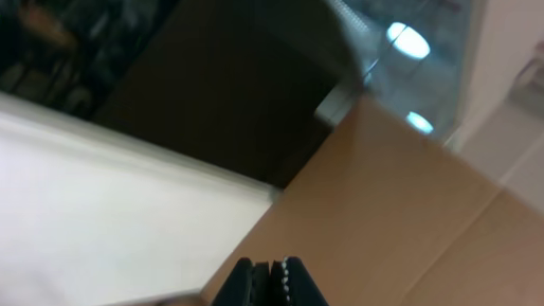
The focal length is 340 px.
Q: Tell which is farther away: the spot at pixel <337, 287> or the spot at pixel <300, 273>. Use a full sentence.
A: Given the spot at pixel <337, 287> and the spot at pixel <300, 273>, the farther one from the lens is the spot at pixel <337, 287>.
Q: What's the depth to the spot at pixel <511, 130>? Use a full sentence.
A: In this image, the depth of the spot at pixel <511, 130> is roughly 313.5 cm.
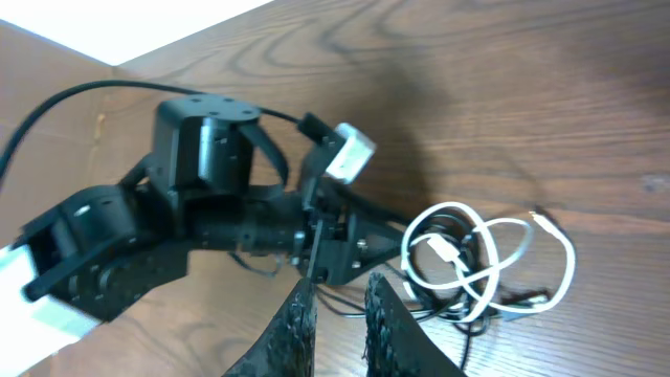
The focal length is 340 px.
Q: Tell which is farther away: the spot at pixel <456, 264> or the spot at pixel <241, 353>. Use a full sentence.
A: Given the spot at pixel <456, 264> and the spot at pixel <241, 353>, the farther one from the lens is the spot at pixel <241, 353>.
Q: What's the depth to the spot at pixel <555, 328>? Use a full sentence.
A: In this image, the depth of the spot at pixel <555, 328> is roughly 28.4 cm.
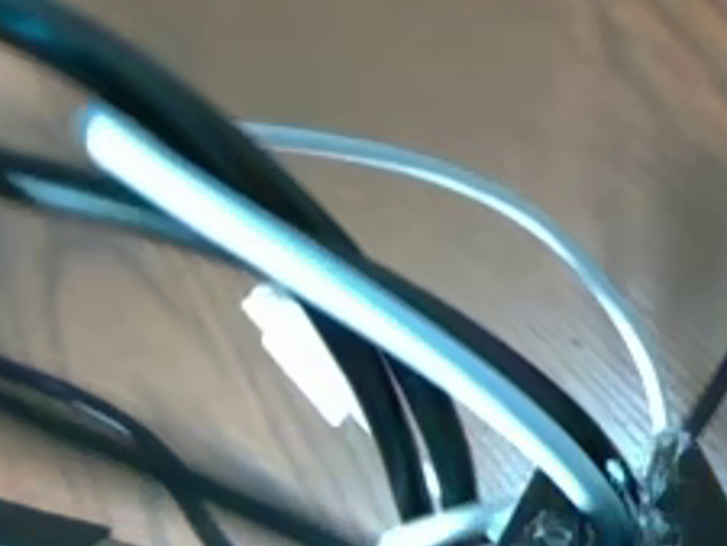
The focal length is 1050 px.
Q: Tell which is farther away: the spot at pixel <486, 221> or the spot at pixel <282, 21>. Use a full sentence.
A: Given the spot at pixel <486, 221> and the spot at pixel <282, 21>, the farther one from the lens is the spot at pixel <282, 21>.
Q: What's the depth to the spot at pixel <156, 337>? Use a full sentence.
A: In this image, the depth of the spot at pixel <156, 337> is roughly 44.7 cm.
